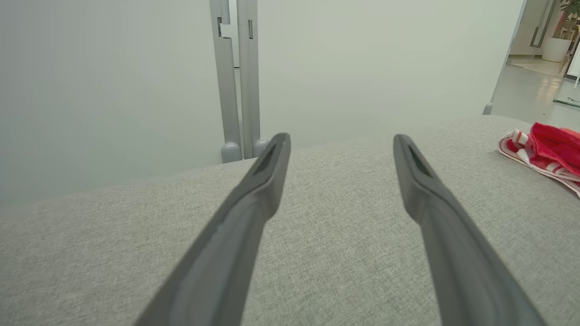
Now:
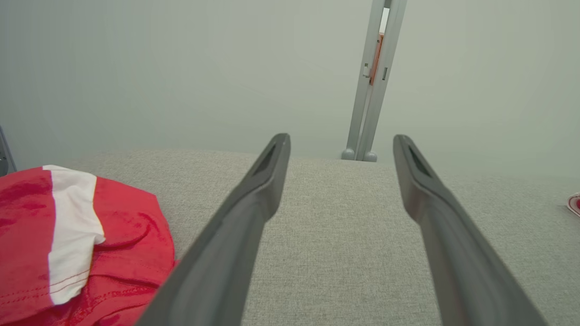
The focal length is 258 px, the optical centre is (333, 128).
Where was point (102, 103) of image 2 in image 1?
out of view
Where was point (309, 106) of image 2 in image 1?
[147, 95]
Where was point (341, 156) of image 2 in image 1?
[221, 156]
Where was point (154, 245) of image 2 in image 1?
out of view
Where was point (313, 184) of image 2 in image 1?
[104, 249]
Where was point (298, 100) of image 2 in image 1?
[125, 89]
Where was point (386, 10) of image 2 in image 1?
out of view
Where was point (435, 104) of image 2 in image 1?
[326, 62]
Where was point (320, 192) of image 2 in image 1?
[113, 268]
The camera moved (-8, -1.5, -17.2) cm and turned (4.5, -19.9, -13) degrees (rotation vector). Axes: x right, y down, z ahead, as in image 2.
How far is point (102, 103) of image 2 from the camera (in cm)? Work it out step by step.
Match in image 1: out of view, so can't triangulate
Estimated depth ≈ 67.1 cm
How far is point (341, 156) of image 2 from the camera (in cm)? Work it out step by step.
Match in image 1: (221, 156)
Lens distortion: small
Corrected for the turn = (221, 156) rotated by (-4.5, 19.9, 13) degrees = (311, 159)
Disparity in x = 311 − 341 = -30 px
Pixels from centre = 311 − 333 = -22 px
Depth = (focal length × move right − pixels from centre × move ahead) ÷ disparity = (258 × (-8) − (-22) × (-17.2)) ÷ (-30) = (-2064 − 378.4) ÷ (-30) = -2442.4 ÷ (-30) = 81.4 cm
